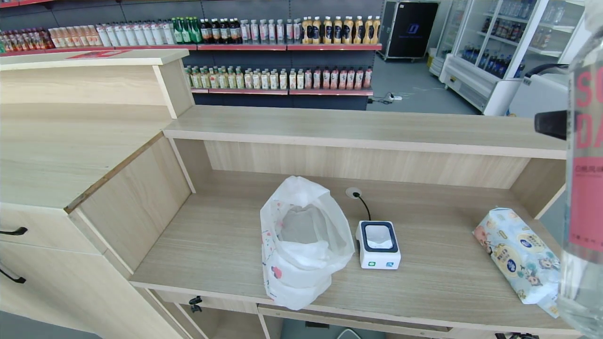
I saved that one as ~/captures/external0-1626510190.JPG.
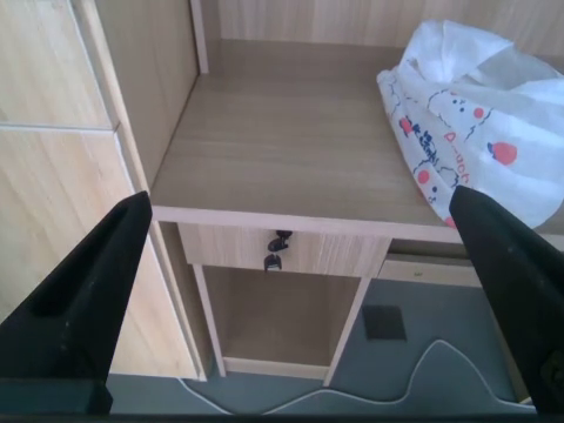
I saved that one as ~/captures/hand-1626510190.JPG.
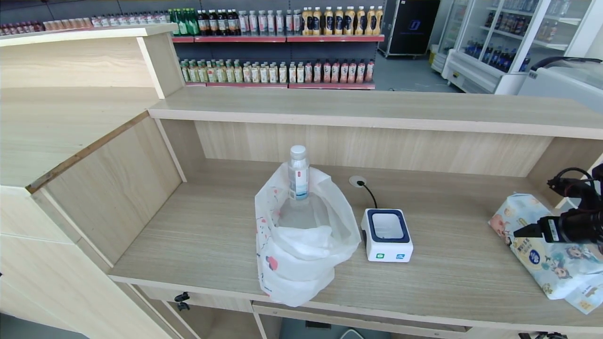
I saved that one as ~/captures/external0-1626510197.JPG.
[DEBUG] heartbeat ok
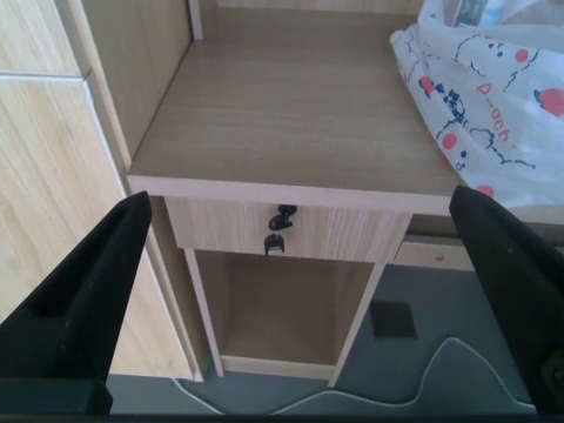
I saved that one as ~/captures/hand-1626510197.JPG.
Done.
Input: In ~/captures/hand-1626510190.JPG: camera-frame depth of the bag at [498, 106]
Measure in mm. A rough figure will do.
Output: Approx. 439 mm
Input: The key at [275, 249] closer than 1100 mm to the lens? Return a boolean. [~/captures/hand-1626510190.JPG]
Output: True
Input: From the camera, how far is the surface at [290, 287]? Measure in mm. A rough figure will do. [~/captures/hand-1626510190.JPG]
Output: Approx. 1019 mm
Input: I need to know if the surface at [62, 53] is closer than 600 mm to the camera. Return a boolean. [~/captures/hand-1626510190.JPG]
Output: True
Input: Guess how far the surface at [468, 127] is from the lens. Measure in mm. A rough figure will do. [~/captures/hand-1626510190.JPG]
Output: Approx. 469 mm
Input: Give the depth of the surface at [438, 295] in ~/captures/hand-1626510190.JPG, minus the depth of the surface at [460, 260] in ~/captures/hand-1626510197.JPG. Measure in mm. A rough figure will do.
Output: 716 mm
